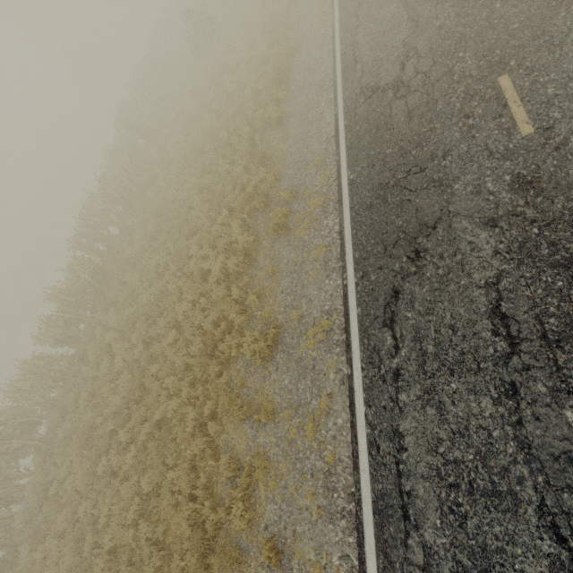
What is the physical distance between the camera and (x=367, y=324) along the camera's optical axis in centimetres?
578

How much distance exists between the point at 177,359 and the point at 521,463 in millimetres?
7688

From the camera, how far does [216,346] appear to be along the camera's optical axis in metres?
8.37

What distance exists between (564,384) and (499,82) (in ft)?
19.7

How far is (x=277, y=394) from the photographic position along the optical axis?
657 cm

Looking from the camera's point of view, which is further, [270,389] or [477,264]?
[270,389]

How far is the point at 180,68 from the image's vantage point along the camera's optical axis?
68.9 ft

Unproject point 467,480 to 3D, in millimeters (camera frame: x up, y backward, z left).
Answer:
(-2730, -4035, -2553)

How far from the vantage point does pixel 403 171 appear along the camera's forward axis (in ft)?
21.6

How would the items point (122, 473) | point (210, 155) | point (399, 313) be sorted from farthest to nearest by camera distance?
point (210, 155)
point (122, 473)
point (399, 313)

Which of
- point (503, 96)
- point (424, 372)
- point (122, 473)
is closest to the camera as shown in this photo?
point (424, 372)

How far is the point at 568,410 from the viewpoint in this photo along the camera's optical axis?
3.71 meters

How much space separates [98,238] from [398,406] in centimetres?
1662

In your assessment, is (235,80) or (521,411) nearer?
(521,411)

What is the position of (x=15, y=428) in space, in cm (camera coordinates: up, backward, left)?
(-624, -1260, 1191)

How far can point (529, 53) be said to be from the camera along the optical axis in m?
5.85

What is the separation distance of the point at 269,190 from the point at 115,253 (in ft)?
33.0

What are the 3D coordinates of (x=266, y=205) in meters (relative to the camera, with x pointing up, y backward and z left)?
(2.62, -9.26, 0.65)

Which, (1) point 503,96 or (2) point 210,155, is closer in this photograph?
(1) point 503,96

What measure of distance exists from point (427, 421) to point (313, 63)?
41.5 feet

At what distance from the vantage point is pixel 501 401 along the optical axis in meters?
4.12

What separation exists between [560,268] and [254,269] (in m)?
6.64
